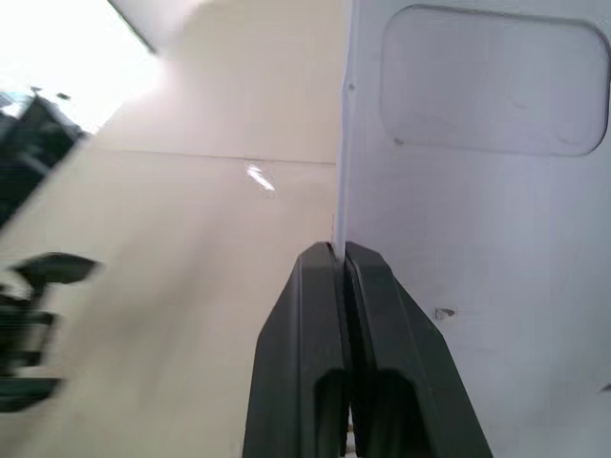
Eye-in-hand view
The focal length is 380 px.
Along the camera's viewing axis, the spot at pixel (605, 130) is 4.2 inches out.
Along the camera's viewing axis, the spot at pixel (372, 144) is 4.2 inches out.
Along the camera's viewing axis, the spot at pixel (476, 105) is 4.4 inches out.
